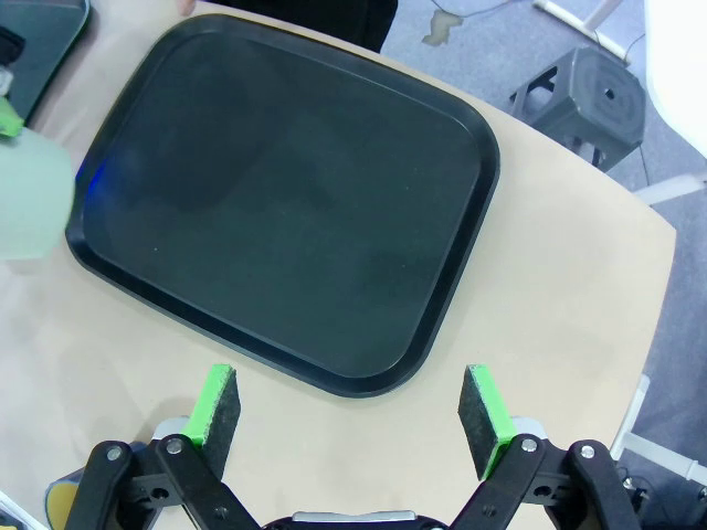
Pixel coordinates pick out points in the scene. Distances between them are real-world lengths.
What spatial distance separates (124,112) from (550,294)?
42.8cm

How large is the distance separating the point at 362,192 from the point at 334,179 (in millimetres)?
26

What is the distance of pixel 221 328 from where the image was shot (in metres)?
0.303

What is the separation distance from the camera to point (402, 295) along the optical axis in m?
0.317

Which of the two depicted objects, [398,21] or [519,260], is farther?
[398,21]

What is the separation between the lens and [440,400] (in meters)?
0.318

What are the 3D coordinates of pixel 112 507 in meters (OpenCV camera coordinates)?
(-0.058, 0.055, 0.071)

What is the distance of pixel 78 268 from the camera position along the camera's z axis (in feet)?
1.006

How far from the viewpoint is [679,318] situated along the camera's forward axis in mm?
1270

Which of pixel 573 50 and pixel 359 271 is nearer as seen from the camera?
pixel 359 271

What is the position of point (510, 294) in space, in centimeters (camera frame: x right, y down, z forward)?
(13.5, 1.6, 32.6)

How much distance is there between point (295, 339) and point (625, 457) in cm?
160.9

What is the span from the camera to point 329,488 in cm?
30.9

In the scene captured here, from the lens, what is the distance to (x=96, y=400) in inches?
11.87

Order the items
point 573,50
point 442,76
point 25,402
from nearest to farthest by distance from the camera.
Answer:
point 25,402
point 573,50
point 442,76

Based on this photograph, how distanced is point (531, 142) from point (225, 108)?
0.281 meters

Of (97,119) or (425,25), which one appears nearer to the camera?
(97,119)

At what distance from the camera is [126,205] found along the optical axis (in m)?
0.308

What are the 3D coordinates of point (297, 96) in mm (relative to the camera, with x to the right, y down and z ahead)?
(-49, -156, 321)

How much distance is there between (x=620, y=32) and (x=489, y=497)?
2147mm

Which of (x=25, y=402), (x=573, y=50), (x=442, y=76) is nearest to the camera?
(x=25, y=402)

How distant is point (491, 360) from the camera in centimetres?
32.2

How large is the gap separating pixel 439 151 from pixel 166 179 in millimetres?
236
